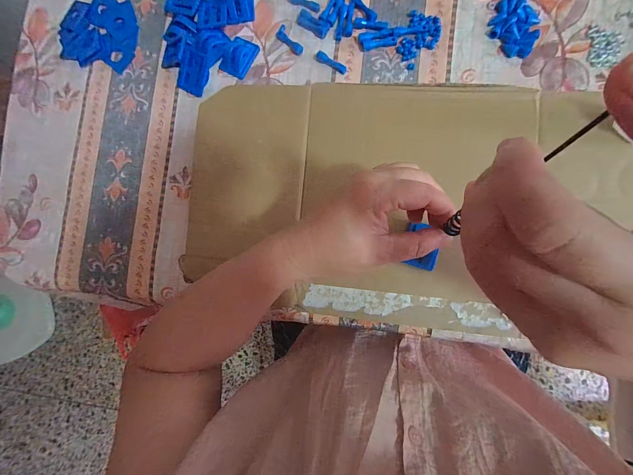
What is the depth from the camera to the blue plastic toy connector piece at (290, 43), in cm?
32.5
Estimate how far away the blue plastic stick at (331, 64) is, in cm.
31.6
